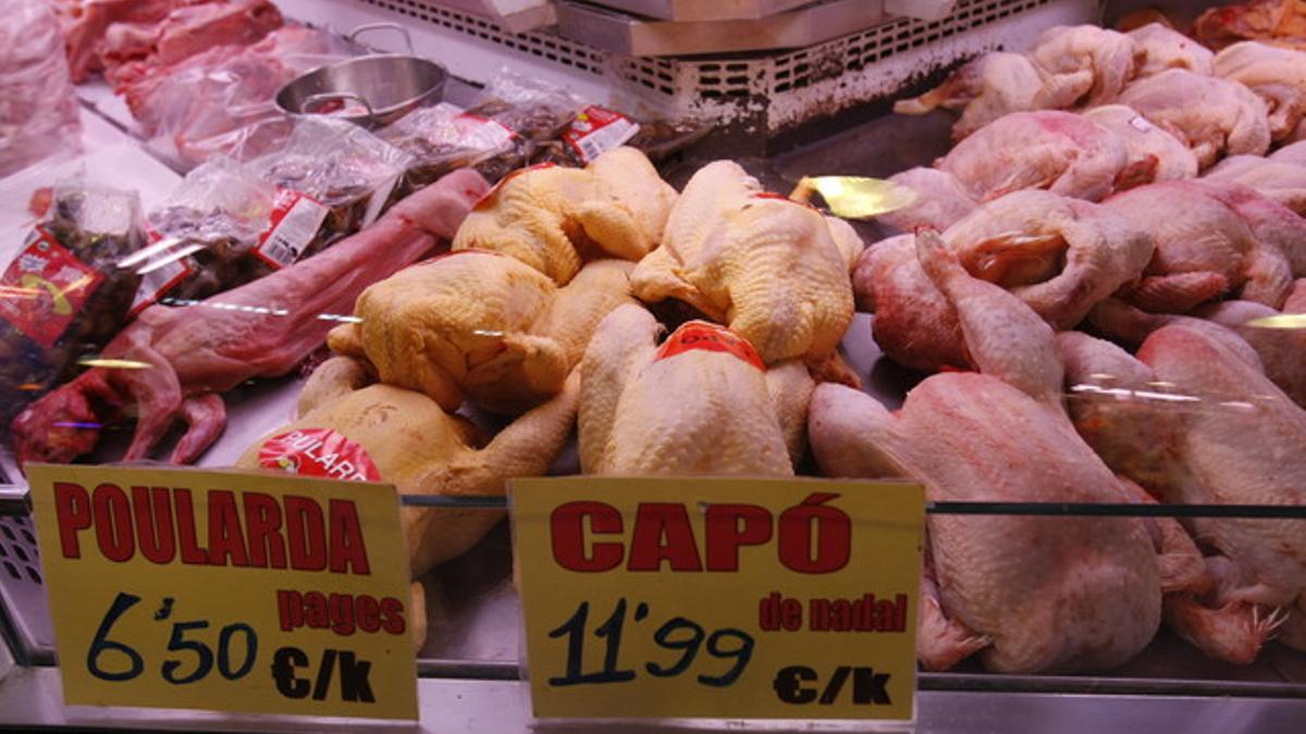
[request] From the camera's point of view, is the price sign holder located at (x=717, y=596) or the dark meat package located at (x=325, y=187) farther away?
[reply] Of the two, the dark meat package located at (x=325, y=187) and the price sign holder located at (x=717, y=596), the farther is the dark meat package.
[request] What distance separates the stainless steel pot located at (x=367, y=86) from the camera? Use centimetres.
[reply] Along the camera's viewing axis, the stainless steel pot located at (x=367, y=86) is 175.5 cm out.
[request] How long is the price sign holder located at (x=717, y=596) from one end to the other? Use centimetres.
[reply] The object referred to as the price sign holder located at (x=717, y=596) is roughly 20.7 cm long.
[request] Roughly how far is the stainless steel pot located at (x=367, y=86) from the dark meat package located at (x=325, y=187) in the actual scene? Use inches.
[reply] The dark meat package located at (x=325, y=187) lies at a distance from the stainless steel pot located at (x=367, y=86) of about 15.1 in.
